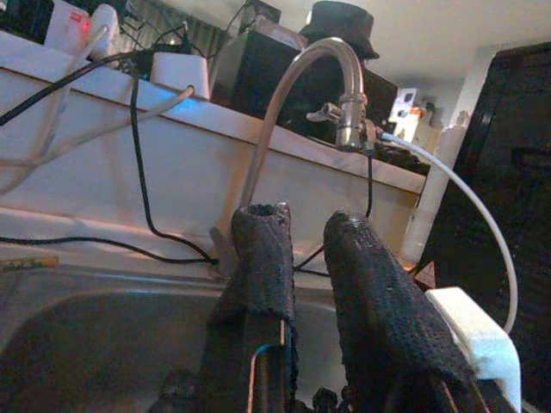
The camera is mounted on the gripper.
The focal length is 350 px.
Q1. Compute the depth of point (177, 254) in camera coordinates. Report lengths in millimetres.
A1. Point (177, 254) sits about 505 mm away.

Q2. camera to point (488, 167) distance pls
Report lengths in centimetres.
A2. Roughly 50.0 cm from the viewpoint.

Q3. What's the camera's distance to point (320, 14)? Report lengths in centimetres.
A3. It's about 65.9 cm away.

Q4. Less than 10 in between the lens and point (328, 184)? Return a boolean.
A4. False

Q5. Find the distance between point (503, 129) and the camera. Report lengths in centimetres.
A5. Its depth is about 48.9 cm.

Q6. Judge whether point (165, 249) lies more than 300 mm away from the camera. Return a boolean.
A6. True

